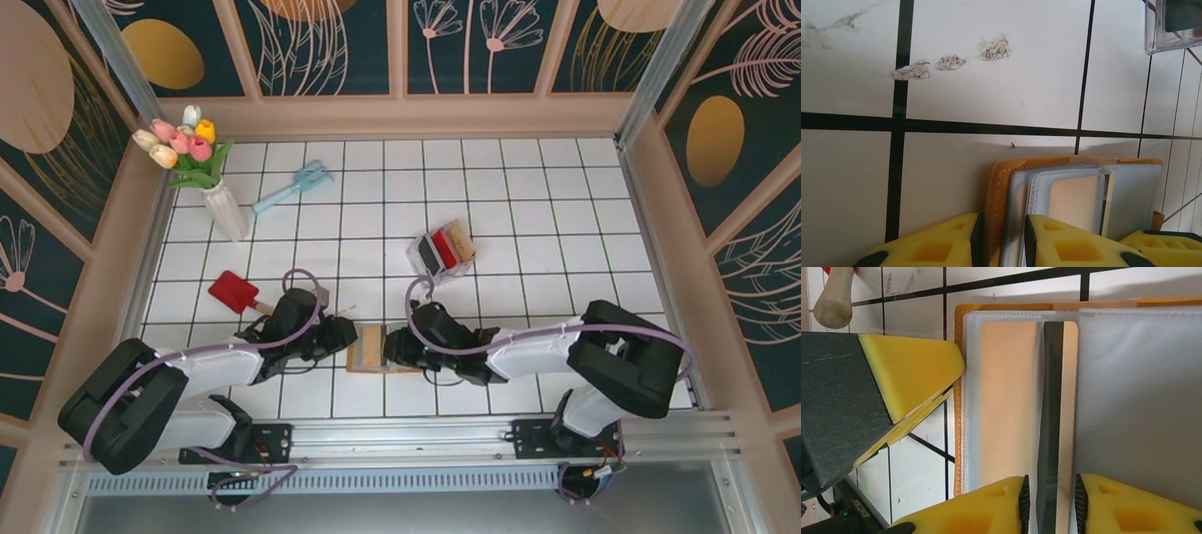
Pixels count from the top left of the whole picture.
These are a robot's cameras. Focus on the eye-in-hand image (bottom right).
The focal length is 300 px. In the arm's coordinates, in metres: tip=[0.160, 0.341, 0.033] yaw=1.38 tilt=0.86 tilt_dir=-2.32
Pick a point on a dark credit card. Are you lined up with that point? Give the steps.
Dark credit card: at (1050, 399)
Going straight down, the gripper lands at: (1084, 477)
Gap right in the picture ≈ -0.010 m
Gap up in the picture ≈ 0.027 m
Picture right, in the arm's axes = (cos(yaw), sin(yaw)) = (cos(1.38), sin(1.38)) = (0.190, 0.982)
Picture up, in the arm's axes = (-sin(yaw), cos(yaw)) = (-0.982, 0.190)
Move = gap right × picture right + gap up × picture up = -0.010 × (0.190, 0.982) + 0.027 × (-0.982, 0.190) = (-0.028, -0.005) m
New position = tip + move = (0.160, 0.341) + (-0.028, -0.005) = (0.132, 0.336) m
Distance to move = √((-0.028)² + (-0.005)²) = 0.028 m
Lined up (within 0.02 m)? 0.028 ≥ 0.02, so no
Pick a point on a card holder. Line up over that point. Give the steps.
Card holder: at (1169, 422)
Going straight down, the gripper lands at: (1084, 477)
Gap right in the picture ≈ 0.027 m
Gap up in the picture ≈ 0.023 m
Picture right, in the arm's axes = (cos(yaw), sin(yaw)) = (cos(1.38), sin(1.38)) = (0.190, 0.982)
Picture up, in the arm's axes = (-sin(yaw), cos(yaw)) = (-0.982, 0.190)
Move = gap right × picture right + gap up × picture up = 0.027 × (0.190, 0.982) + 0.023 × (-0.982, 0.190) = (-0.017, 0.031) m
New position = tip + move = (0.160, 0.341) + (-0.017, 0.031) = (0.143, 0.372) m
Distance to move = √((-0.017)² + 0.031²) = 0.035 m
Lined up before moving (within 0.02 m)? 0.035 ≥ 0.02, so no
